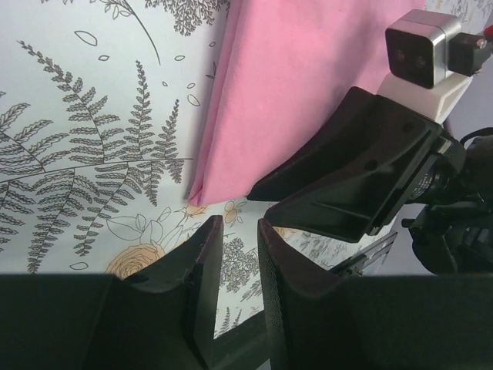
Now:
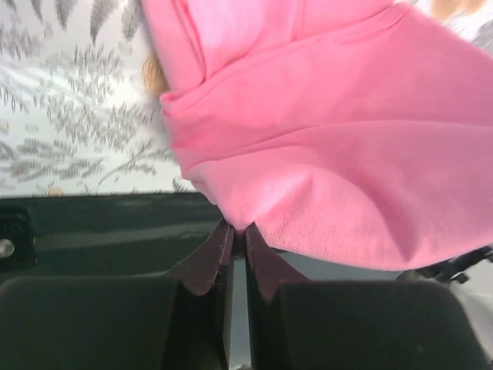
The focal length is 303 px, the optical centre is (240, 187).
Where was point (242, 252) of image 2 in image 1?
moved
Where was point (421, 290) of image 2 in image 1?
on the gripper
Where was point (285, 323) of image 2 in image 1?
on the gripper
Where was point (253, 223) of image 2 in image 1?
moved
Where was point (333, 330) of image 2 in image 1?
on the gripper
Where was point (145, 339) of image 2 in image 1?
on the gripper
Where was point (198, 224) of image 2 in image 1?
out of view
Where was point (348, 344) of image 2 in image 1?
on the gripper
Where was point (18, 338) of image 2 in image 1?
on the gripper
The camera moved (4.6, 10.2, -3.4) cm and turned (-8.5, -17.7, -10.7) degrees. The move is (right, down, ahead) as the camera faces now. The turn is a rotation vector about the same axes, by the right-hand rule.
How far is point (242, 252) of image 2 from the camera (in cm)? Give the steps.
Same point in image 1: it moved, so can't triangulate
Depth: about 13.4 cm
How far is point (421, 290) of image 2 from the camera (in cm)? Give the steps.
Same point in image 1: it moves with the camera, so can't triangulate
Depth: about 3.2 cm
